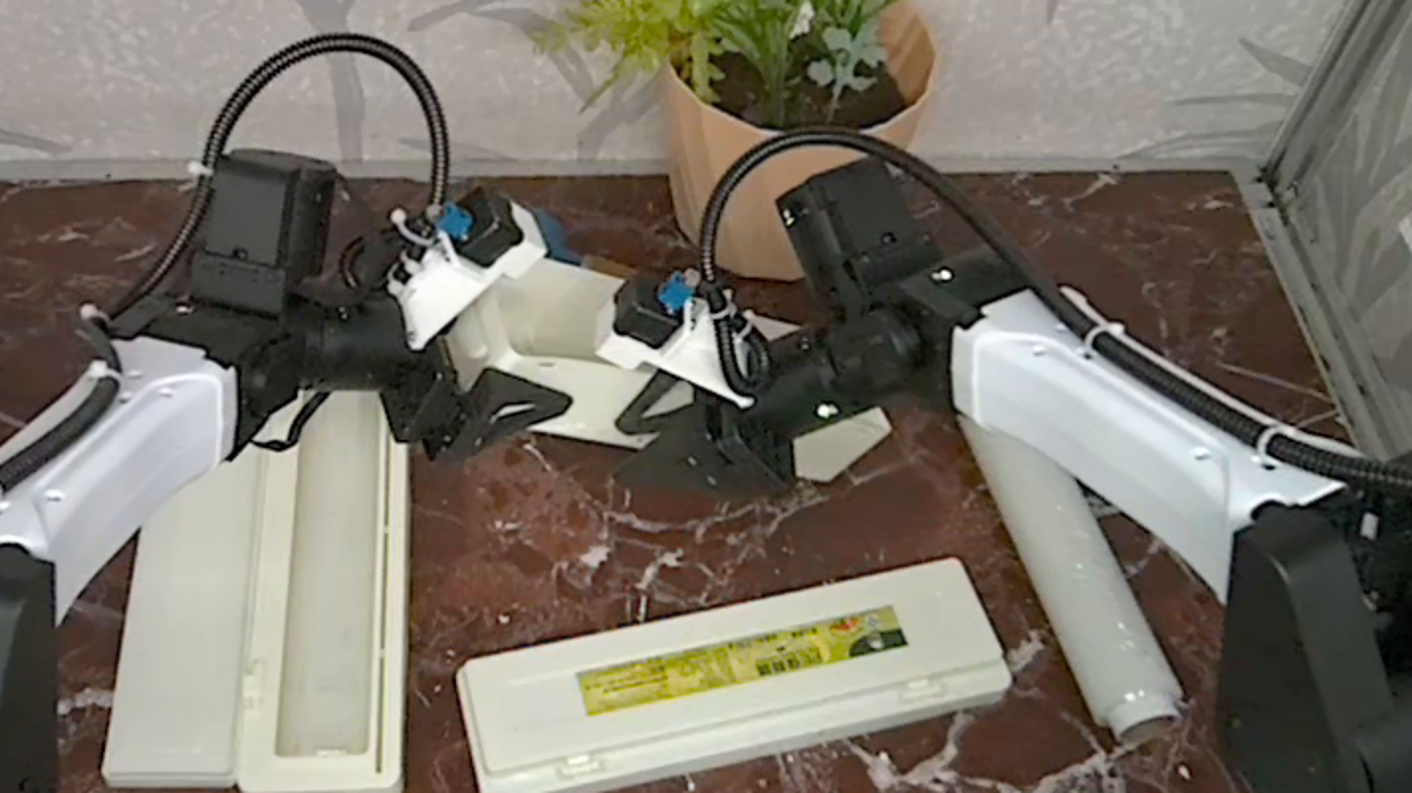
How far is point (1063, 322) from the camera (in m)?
0.658
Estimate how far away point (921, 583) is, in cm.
95.4
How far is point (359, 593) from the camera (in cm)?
90.5
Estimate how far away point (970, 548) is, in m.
1.002
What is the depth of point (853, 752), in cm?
91.2
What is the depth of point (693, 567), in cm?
99.7
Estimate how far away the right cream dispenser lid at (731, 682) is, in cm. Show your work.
Actual span ≈ 9.1 cm
Edge pixels: (714, 610), (748, 755)
Apparent span = √((748 - 714)² + (755 - 610)²) = 149 px
Focal length ≈ 1460 px
Depth = focal length × actual span / apparent span = 1460 × 9.1 / 149 = 89.2 cm
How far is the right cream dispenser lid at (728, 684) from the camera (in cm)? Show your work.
Actual span ≈ 34.4 cm
Edge pixels: (465, 745), (990, 623)
Apparent span = √((990 - 465)² + (745 - 623)²) = 539 px
Depth = focal length × actual span / apparent span = 1460 × 34.4 / 539 = 93.2 cm
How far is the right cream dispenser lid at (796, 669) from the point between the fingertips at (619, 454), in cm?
18.2
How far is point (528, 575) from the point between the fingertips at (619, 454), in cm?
16.0
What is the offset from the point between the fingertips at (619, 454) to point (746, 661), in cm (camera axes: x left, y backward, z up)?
-8.2, -3.6, -13.3
